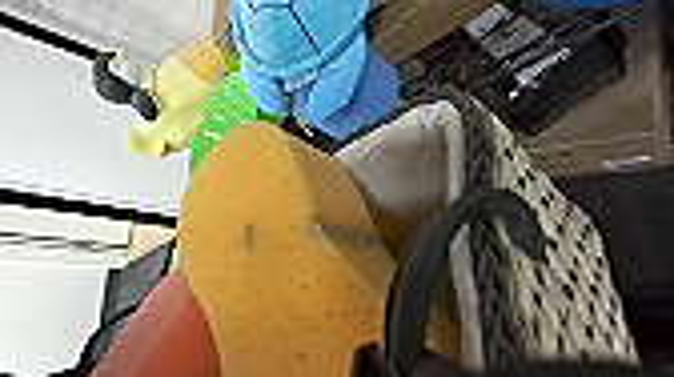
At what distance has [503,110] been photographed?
47.2cm

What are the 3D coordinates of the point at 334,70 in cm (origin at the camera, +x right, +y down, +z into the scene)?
(0.8, -12.1, 34.8)

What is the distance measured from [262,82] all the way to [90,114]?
93.7 centimetres

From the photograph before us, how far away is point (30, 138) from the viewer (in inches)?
43.72

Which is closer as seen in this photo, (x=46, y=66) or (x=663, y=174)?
(x=663, y=174)

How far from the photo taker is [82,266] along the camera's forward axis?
2.703 m

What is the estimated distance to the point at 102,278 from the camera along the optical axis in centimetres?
280.8

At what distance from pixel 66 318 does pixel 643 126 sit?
10.930ft

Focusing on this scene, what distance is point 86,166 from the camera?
4.257 ft

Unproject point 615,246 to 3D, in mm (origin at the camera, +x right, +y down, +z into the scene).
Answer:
(563, 108, 680)

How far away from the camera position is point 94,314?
8.942 feet

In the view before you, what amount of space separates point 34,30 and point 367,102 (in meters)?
0.721

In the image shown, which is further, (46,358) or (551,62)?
(46,358)

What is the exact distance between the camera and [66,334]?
2.567m

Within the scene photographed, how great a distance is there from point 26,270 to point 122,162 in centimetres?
189.3

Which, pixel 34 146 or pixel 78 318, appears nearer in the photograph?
pixel 34 146

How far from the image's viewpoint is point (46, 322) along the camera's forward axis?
2491 mm

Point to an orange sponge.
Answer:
[270, 250]
